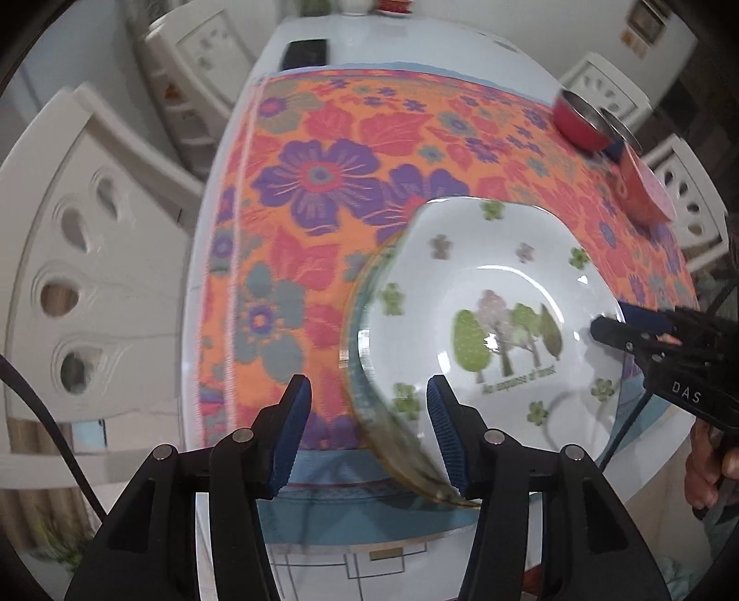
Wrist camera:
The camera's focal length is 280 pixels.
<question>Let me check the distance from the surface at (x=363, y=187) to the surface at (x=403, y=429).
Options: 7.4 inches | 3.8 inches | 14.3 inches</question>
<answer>7.4 inches</answer>
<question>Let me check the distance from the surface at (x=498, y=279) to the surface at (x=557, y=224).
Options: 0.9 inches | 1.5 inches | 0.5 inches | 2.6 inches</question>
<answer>2.6 inches</answer>
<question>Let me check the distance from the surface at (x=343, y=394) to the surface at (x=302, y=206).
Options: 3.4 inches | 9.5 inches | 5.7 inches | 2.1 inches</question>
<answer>5.7 inches</answer>
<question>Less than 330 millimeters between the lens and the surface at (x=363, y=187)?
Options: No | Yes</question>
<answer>Yes</answer>
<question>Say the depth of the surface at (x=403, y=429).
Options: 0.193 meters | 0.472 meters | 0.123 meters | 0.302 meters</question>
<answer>0.123 meters</answer>
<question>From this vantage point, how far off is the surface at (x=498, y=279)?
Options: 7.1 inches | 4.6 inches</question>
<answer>7.1 inches</answer>
